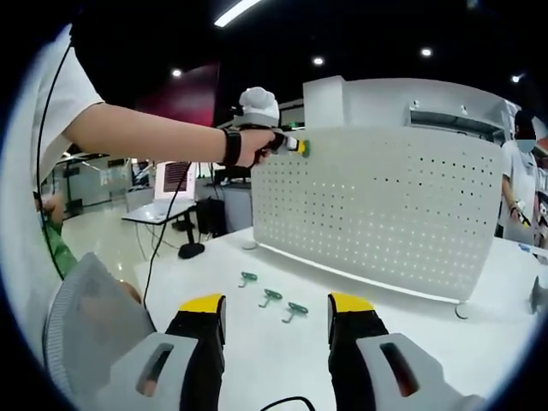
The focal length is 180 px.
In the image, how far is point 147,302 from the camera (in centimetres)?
30.0

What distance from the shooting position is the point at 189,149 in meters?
0.219

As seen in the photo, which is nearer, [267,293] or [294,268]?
[267,293]

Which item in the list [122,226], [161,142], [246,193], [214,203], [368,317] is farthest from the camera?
[122,226]

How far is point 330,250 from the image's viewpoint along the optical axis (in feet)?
1.489

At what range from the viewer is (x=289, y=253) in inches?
21.75

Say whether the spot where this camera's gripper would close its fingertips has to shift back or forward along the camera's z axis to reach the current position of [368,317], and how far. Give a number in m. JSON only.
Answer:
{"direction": "back", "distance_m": 0.056}

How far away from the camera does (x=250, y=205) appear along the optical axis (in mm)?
2351

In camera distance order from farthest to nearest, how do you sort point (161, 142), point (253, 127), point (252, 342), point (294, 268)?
point (294, 268), point (253, 127), point (252, 342), point (161, 142)

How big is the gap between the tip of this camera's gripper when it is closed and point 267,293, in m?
0.272

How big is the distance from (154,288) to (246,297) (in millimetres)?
243

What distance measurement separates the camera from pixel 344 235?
419 mm

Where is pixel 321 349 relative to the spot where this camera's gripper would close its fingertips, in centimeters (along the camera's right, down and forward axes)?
(6.1, 16.8, 9.6)

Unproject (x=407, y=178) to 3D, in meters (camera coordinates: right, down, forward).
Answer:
(0.265, -0.068, 0.295)

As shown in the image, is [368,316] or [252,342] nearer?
[368,316]

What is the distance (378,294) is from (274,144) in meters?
0.403

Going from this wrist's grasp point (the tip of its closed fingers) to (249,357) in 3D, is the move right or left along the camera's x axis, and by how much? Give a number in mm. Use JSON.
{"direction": "left", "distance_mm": 54}

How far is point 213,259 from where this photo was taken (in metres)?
0.532

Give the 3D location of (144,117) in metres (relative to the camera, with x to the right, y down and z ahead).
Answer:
(-0.177, -0.126, 0.169)

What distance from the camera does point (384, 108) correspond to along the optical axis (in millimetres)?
2024

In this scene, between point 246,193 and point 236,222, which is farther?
point 236,222

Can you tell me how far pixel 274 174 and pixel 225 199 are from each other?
2.239m

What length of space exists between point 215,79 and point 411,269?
0.910 metres

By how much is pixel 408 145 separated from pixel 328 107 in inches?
102.79

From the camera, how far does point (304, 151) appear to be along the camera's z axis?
0.446 metres

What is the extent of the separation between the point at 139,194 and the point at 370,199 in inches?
162.03

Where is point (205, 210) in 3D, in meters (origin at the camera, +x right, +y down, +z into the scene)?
(-1.061, -0.024, 2.575)
